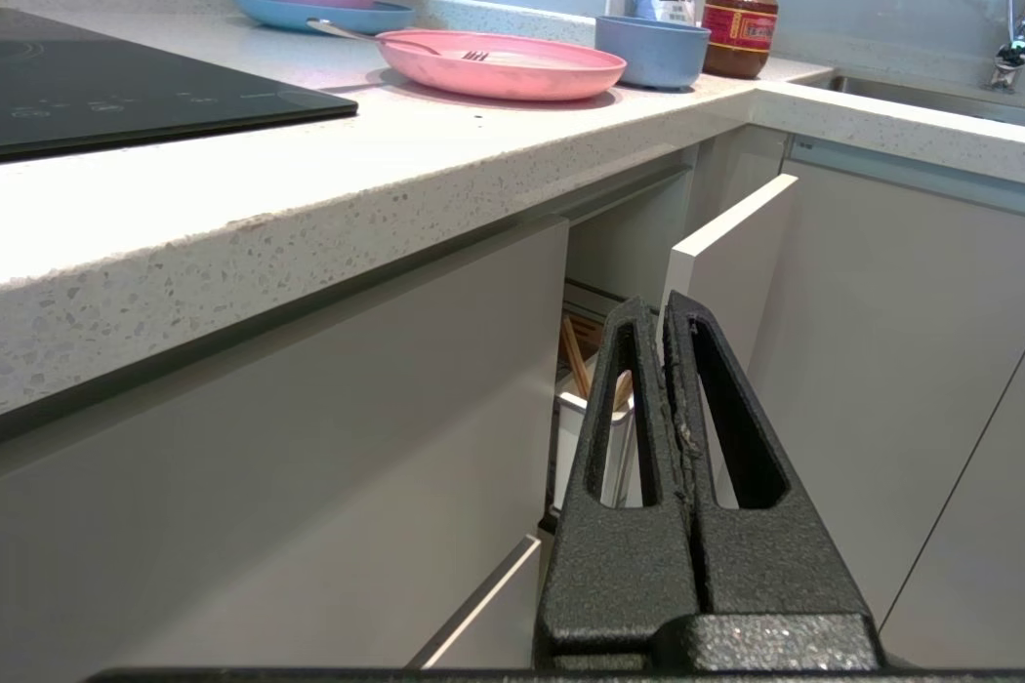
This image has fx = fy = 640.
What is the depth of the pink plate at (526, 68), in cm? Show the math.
Real size ≈ 17.8 cm
Endpoints: (383, 56), (619, 77)
Size in the image = sqrt((619 - 383)^2 + (77 - 56)^2) = 237 px
Distance = focal length * real size / size in the image = 640 * 17.8 / 237 = 48.1 cm
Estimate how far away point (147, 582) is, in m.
0.273
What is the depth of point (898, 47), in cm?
110.0
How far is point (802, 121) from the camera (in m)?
0.700
